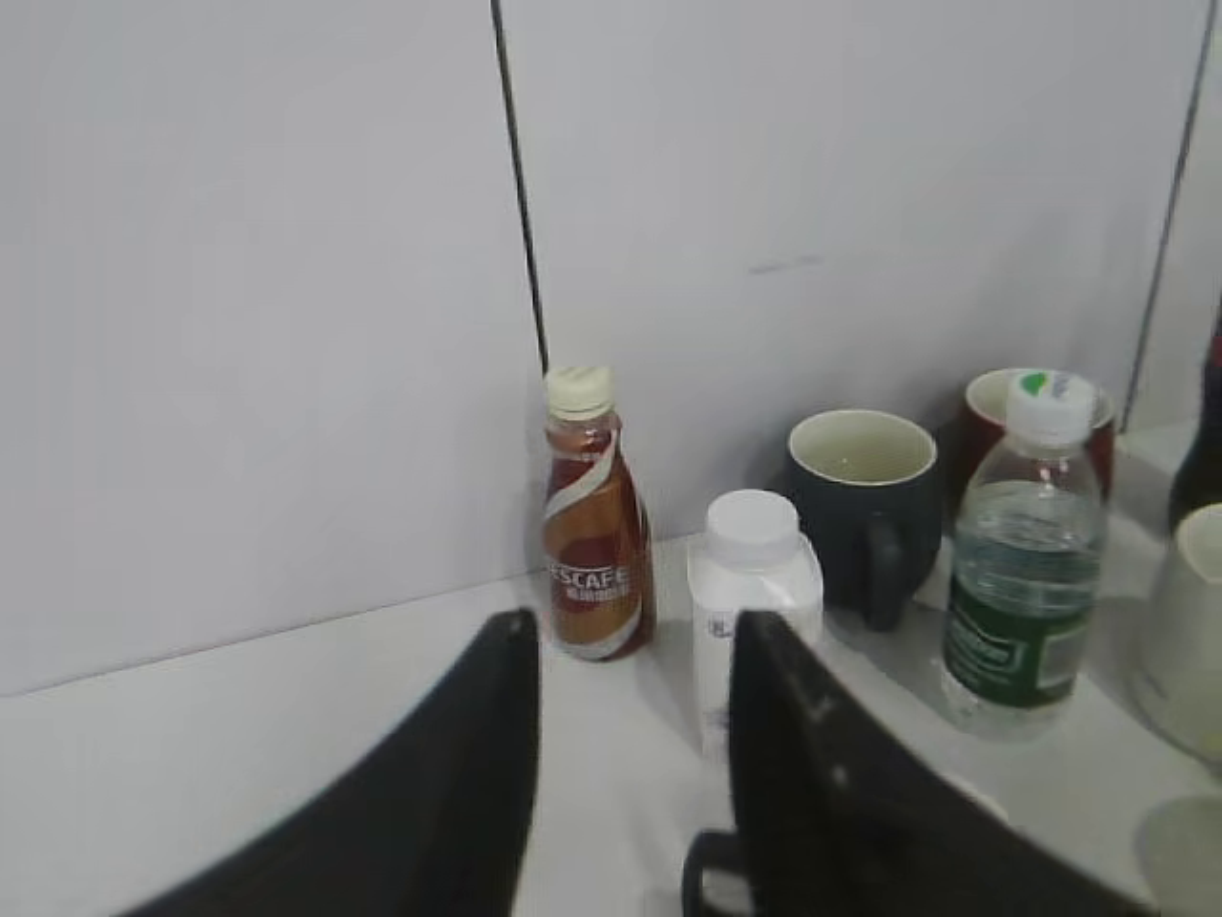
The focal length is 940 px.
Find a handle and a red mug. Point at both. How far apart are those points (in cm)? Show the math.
Handle: at (884, 564), depth ~ 46.2 cm
Red mug: at (982, 415), depth ~ 53.2 cm
Offset in the image plane ~ 10.5 cm
Depth offset = 53.2 - 46.2 = 7.0 cm
Straight-line distance = sqrt(offset in the image plane**2 + depth offset**2) = sqrt(10.5**2 + 7.0**2) = 12.6 cm
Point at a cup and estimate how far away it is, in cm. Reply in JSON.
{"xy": [863, 467], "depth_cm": 53.9}
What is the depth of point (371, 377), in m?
0.487
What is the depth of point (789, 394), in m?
0.574
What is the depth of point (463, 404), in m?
0.509
